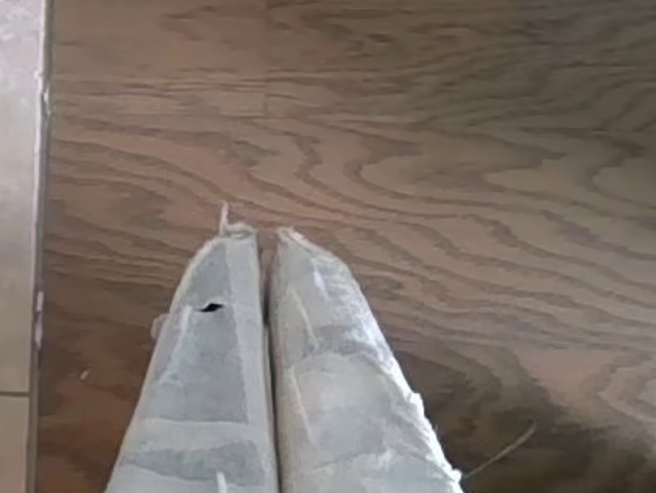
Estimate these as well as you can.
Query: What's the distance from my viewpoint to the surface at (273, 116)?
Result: About 60.5 centimeters.
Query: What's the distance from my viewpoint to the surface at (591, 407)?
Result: About 62.1 centimeters.
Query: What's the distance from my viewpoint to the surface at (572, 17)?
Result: About 62.9 centimeters.
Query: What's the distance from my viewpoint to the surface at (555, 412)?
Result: About 61.8 centimeters.
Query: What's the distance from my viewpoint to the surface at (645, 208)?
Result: About 63.0 centimeters.
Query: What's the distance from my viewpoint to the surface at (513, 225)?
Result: About 62.0 centimeters.
